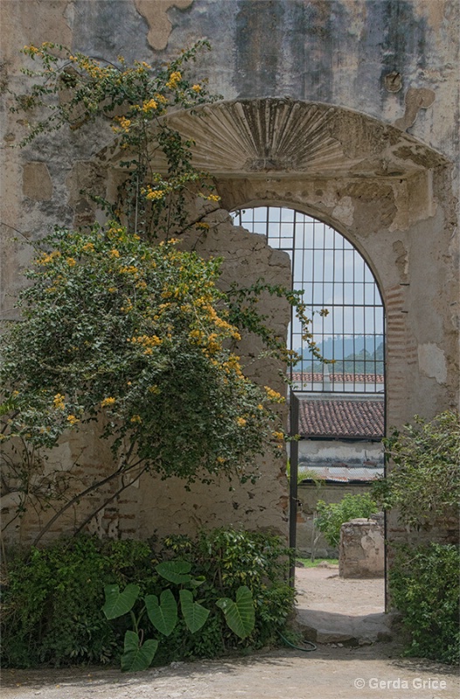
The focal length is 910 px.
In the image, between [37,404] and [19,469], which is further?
[19,469]

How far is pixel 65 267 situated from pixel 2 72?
7.57 feet

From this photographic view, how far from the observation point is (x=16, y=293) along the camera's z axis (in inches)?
294

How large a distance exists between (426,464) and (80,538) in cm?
269

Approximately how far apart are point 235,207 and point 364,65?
1.68m

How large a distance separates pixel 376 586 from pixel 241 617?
5593mm

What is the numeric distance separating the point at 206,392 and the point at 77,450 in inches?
70.9

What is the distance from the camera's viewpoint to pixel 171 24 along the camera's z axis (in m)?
7.86

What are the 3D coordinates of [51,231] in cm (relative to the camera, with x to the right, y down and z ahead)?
(-149, -99, 762)

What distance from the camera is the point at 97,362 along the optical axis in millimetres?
5945

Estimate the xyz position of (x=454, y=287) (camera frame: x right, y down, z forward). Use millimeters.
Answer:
(1876, -522, 7621)

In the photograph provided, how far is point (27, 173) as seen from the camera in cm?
769

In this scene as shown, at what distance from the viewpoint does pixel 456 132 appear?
304 inches

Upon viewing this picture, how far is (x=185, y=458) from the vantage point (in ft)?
19.9

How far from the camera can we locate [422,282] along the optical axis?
312 inches

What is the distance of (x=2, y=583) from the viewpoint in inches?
258

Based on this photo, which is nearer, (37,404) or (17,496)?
(37,404)

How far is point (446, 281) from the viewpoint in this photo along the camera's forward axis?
768 centimetres

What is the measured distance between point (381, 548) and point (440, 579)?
6.93m

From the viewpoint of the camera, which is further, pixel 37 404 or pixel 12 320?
pixel 12 320

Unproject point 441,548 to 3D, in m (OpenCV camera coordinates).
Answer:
(1.58, 1.49, 6.82)
